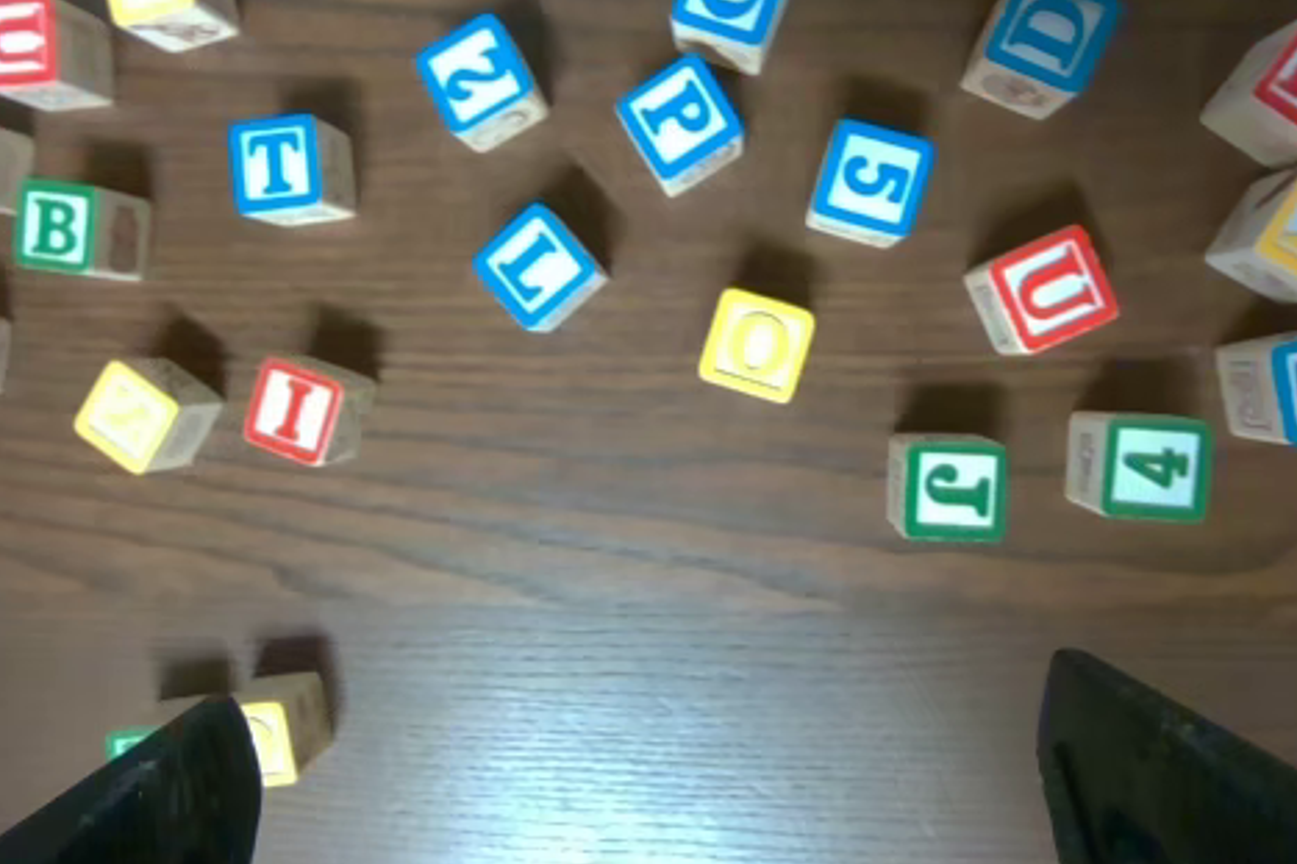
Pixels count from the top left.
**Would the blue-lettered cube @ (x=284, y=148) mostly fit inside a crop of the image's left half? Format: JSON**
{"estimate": "yes"}

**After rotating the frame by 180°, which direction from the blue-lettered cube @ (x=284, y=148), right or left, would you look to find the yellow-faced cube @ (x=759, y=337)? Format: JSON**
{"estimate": "left"}

